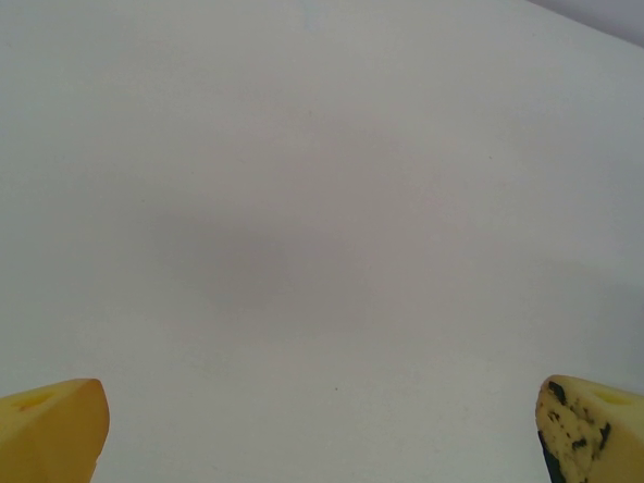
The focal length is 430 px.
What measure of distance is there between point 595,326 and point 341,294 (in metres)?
0.18

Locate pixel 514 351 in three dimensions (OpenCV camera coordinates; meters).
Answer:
(0.123, 0.071, 0.273)

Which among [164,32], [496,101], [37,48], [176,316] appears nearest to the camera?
[176,316]

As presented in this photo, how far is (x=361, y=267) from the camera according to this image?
0.27m

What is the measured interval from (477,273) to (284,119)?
17.1 cm

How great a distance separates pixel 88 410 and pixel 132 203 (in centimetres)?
18.2

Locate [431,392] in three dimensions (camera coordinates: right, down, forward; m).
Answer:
(0.064, 0.088, 0.249)

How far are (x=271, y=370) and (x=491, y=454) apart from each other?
13.5 cm

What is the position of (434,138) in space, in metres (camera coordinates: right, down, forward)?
(0.087, -0.079, 0.329)

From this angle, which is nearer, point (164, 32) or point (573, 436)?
point (573, 436)

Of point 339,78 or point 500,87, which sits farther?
point 500,87

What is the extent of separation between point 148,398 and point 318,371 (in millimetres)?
89

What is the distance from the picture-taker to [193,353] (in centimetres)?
22.5

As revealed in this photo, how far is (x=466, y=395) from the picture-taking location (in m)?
0.25

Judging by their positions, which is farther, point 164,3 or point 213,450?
point 164,3

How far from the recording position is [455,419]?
246 millimetres

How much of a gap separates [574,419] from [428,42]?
36.0 centimetres

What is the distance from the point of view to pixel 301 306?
250 mm

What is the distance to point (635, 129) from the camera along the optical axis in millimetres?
397

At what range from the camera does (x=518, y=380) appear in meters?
0.27

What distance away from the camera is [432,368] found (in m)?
0.26

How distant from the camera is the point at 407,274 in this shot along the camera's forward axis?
0.28 meters

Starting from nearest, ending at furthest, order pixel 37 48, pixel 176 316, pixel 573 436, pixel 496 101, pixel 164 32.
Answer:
pixel 573 436 < pixel 176 316 < pixel 37 48 < pixel 164 32 < pixel 496 101
